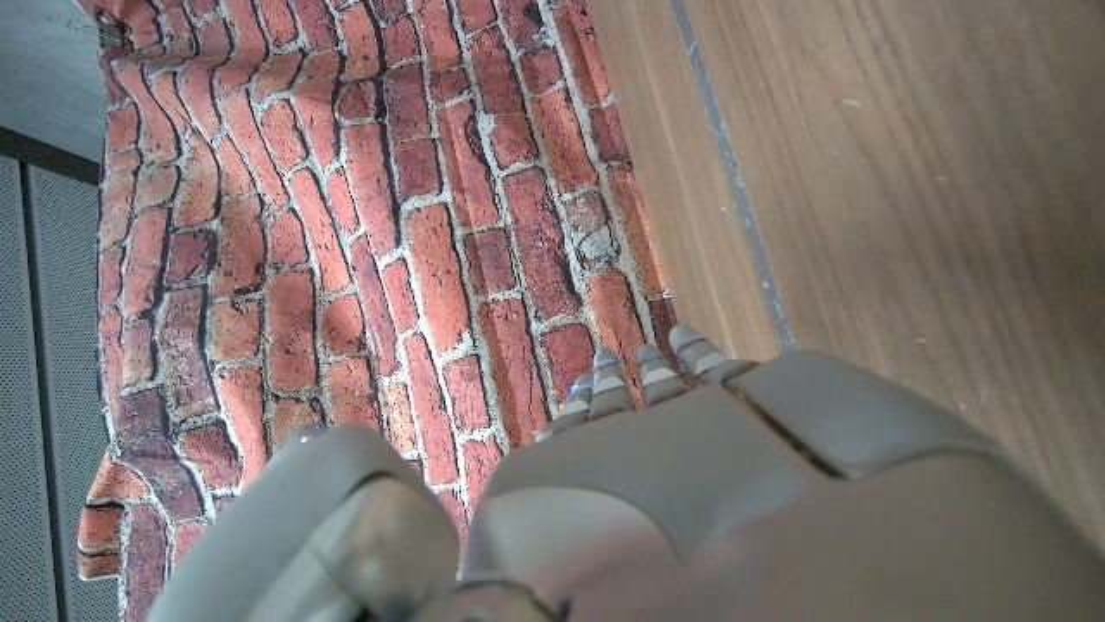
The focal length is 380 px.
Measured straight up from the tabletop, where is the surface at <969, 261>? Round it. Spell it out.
Zero inches.
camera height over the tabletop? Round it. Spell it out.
Four inches.
